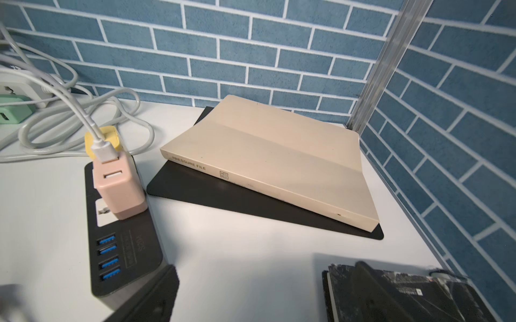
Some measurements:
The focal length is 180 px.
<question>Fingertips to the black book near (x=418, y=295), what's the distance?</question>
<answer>Around 168 mm.</answer>
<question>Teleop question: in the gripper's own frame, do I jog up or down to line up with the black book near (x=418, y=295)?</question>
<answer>Down.</answer>
